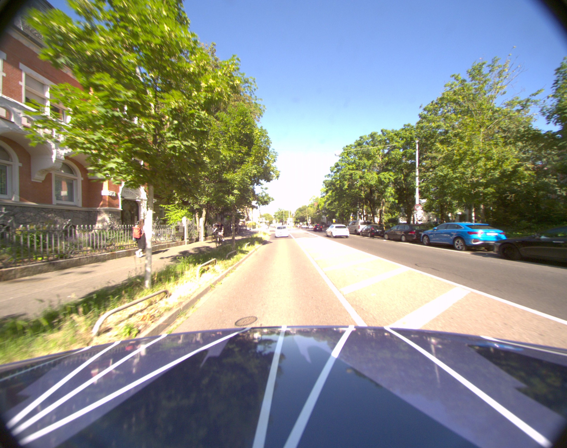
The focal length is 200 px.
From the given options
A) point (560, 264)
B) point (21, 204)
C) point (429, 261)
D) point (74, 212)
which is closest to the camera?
point (560, 264)

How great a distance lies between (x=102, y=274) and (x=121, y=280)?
3.53ft

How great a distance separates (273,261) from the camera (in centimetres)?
925

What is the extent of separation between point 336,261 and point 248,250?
5.43 metres

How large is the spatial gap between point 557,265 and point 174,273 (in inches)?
483

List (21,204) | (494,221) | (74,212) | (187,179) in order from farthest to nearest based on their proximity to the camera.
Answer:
(494,221), (74,212), (21,204), (187,179)

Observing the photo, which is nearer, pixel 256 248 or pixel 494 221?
pixel 256 248

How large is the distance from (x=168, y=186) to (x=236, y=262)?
180 inches

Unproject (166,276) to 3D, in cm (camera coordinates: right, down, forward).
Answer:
(-347, 148, 586)

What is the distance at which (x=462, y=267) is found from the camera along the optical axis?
25.4 ft

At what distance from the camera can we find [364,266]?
7833 millimetres

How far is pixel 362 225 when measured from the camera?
26.2 m

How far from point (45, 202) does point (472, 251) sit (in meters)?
22.6

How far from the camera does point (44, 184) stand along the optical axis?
419 inches

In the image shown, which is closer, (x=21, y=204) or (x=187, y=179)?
(x=187, y=179)

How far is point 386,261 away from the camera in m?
9.04

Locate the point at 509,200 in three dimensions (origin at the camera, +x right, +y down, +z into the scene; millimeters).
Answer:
(21080, -2407, 18654)

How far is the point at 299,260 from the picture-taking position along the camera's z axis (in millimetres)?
9772

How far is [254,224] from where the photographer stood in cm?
6730

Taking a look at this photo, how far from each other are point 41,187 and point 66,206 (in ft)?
5.18

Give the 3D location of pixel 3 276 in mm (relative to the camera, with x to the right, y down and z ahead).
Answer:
(-6902, 1224, 4886)

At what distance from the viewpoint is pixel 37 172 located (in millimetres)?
10082

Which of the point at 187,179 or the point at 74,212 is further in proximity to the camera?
the point at 74,212
